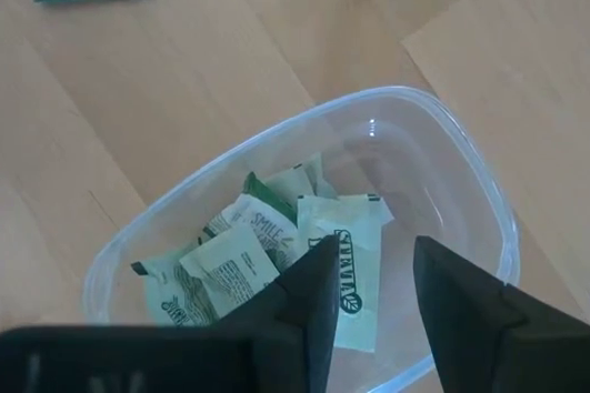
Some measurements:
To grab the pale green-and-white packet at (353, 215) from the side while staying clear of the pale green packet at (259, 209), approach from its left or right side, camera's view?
right

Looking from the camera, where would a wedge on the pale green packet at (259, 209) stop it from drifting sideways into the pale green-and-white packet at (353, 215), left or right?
right

